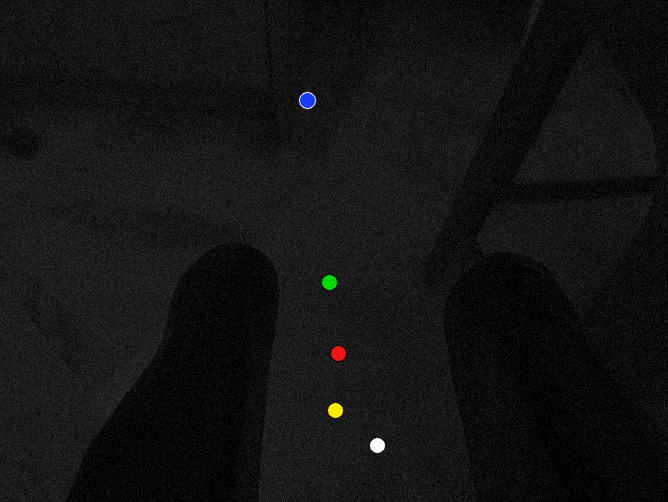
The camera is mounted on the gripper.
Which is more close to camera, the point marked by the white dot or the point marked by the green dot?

point marked by the white dot

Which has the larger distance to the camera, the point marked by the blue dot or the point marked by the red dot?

point marked by the blue dot

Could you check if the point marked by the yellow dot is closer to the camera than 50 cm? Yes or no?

No.

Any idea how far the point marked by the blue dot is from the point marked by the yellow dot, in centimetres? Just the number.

51.7

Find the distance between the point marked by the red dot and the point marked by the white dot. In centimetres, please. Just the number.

11.4

